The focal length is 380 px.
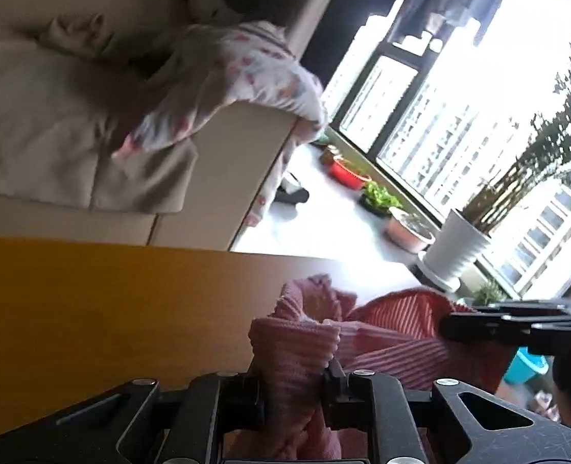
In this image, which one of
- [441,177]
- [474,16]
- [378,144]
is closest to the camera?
[474,16]

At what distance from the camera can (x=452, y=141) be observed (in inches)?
99.00

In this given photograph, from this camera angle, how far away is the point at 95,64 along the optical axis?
0.922m

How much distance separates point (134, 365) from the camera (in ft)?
0.723

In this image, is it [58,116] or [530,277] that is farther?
[530,277]

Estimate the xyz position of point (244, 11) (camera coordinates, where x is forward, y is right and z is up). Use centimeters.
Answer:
(115.4, -14.3, 76.1)

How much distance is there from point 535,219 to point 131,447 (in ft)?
7.818

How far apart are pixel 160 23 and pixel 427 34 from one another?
2197 mm

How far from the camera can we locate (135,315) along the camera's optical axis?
25.6 cm

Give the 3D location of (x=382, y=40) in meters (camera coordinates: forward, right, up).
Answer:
(3.175, 0.882, 1.809)

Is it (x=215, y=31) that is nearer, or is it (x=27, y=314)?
(x=27, y=314)

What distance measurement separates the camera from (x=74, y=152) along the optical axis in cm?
68.2

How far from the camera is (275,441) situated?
11.1 cm

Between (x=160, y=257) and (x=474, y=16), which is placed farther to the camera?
(x=474, y=16)

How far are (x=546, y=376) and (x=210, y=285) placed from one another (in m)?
2.008

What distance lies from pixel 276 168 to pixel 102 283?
734mm

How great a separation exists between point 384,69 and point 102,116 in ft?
9.897

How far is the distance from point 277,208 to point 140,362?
1.682 meters

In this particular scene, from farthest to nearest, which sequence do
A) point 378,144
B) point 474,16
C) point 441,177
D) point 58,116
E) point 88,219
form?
point 378,144, point 441,177, point 474,16, point 88,219, point 58,116

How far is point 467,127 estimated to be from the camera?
7.896 feet

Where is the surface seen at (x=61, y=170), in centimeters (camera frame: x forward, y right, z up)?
(68.5, -46.0, 13.6)

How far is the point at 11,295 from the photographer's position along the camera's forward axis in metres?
0.207

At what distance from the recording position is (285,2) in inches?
41.60
